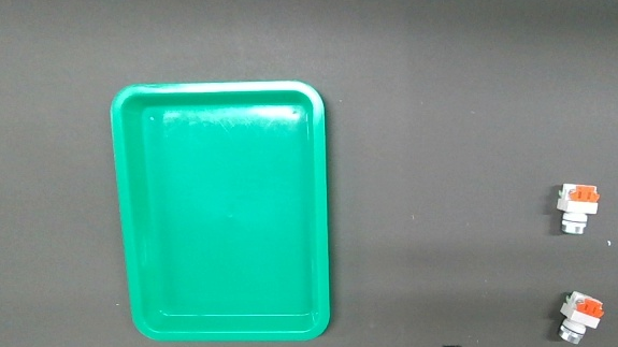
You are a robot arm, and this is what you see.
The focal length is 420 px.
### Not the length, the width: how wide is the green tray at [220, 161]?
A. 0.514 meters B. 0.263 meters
B

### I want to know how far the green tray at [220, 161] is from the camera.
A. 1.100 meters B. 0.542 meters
B

